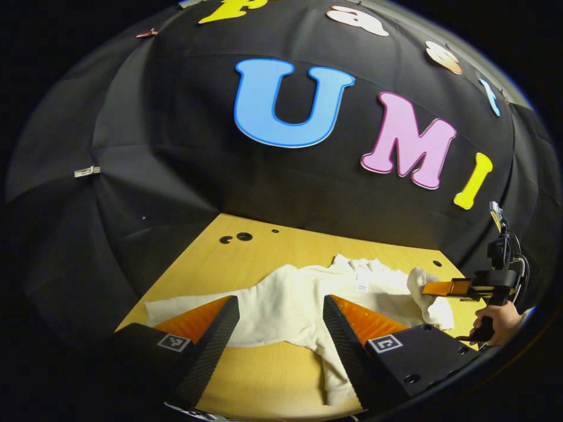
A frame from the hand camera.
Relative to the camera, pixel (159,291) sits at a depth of 13 inches.
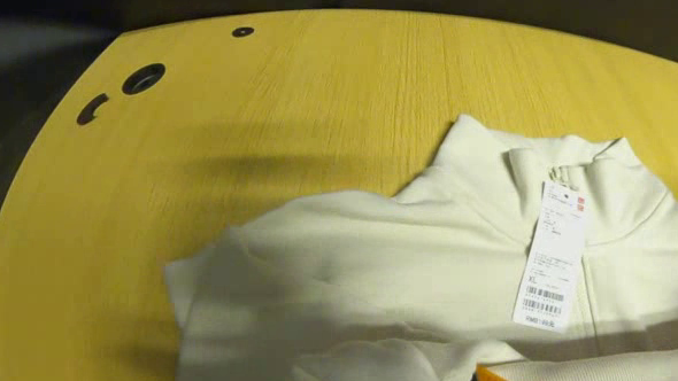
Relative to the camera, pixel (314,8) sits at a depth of 17 inches.
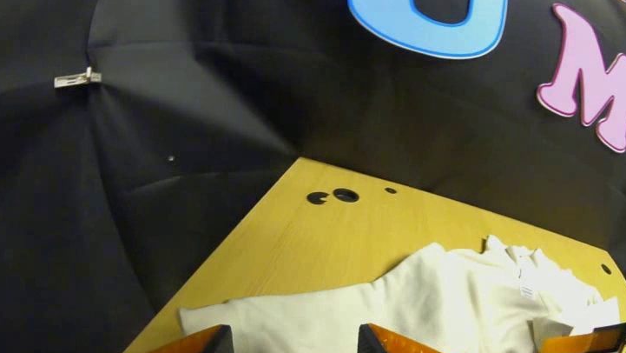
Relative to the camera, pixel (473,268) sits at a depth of 14 inches.
